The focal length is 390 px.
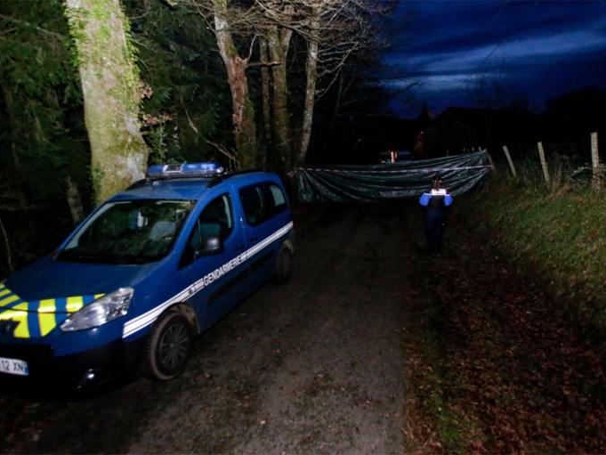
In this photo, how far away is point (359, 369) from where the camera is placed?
13.8 feet

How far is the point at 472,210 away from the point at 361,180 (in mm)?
4522

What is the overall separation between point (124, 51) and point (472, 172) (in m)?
12.2

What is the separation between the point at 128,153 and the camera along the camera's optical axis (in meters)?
6.41

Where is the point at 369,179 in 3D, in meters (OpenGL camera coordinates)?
(2.62, 1.89, -15.26)

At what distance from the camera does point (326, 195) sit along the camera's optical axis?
1572 centimetres

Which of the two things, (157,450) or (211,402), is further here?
(211,402)

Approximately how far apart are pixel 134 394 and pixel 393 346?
2.90 m

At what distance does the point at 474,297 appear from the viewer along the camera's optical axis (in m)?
6.17

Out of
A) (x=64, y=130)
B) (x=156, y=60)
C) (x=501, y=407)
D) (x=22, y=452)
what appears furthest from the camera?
(x=156, y=60)

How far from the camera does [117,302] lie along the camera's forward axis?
3500mm

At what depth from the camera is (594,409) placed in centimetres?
359

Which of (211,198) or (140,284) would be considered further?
(211,198)

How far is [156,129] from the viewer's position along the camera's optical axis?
8.99 metres

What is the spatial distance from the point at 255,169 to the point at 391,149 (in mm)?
52034

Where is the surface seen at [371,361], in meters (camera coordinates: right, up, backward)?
(0.77, -1.51, -4.39)

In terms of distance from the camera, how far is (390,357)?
447 centimetres

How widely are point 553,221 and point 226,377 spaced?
7105 millimetres

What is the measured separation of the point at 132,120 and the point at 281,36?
1083 cm

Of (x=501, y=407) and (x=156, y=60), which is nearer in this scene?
(x=501, y=407)

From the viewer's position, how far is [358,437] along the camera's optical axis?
128 inches

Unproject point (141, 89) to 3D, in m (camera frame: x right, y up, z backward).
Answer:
(-3.09, 2.65, -7.42)

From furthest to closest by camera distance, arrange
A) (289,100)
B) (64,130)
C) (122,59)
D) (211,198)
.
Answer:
1. (289,100)
2. (64,130)
3. (122,59)
4. (211,198)
